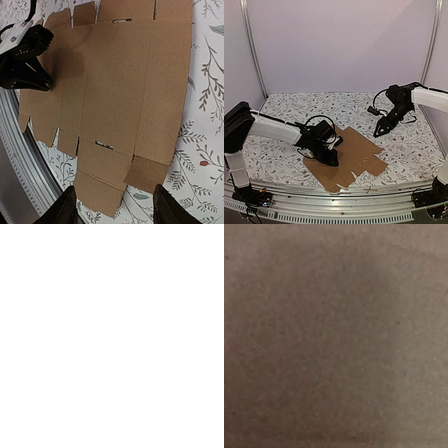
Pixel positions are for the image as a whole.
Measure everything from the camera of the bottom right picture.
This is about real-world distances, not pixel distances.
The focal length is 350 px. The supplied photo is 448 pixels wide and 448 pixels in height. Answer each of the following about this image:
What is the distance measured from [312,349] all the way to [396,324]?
2.1cm

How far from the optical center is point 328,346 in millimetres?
80

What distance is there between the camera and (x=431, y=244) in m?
0.081

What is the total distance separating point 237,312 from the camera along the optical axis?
75 millimetres

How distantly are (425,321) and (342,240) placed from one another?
0.028 metres

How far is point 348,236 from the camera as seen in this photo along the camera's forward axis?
0.254 feet

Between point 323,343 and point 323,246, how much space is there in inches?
0.85

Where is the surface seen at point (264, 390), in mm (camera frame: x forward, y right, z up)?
(79, -17, -12)

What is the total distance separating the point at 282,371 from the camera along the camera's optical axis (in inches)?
3.10

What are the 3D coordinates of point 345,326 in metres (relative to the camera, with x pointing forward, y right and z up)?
(0.080, 0.002, 0.002)

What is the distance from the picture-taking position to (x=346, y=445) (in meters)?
0.084

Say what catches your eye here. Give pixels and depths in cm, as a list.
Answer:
- cardboard [403,319]: 8.2 cm

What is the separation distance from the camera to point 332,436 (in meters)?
0.083

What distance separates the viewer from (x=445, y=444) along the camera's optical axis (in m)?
0.089
